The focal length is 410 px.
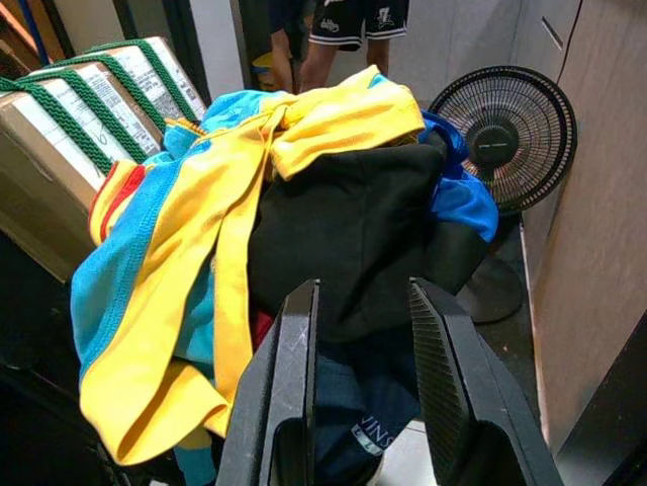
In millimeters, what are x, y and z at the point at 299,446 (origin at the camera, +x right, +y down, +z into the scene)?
(-4, 35, 70)

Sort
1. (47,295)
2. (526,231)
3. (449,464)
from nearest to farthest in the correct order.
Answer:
(449,464) → (47,295) → (526,231)

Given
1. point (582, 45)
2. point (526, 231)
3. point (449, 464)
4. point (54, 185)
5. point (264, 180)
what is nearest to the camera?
point (449, 464)

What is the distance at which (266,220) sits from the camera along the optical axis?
230 millimetres

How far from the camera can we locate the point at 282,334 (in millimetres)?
83

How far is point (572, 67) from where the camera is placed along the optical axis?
929mm

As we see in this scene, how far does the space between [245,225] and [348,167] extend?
68 millimetres

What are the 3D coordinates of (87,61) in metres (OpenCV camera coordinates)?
(-0.222, -0.166, 0.385)

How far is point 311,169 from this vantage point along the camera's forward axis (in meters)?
0.232

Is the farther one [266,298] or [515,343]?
[515,343]

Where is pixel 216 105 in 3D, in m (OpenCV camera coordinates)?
(-0.100, -0.124, 0.384)

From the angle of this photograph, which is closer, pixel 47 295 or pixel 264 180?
pixel 264 180

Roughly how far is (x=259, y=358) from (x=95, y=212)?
28.5 centimetres

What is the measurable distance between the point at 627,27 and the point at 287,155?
732 millimetres

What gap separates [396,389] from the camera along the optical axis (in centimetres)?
24.0

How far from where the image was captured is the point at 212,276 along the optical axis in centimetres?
23.8

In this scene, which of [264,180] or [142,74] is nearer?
[264,180]

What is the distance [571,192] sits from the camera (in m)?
0.834

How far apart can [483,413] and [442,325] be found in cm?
2.2

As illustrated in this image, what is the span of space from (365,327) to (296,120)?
0.151 metres

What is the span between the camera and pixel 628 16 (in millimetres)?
666

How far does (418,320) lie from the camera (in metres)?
0.102

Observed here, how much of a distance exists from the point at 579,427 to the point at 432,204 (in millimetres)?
430
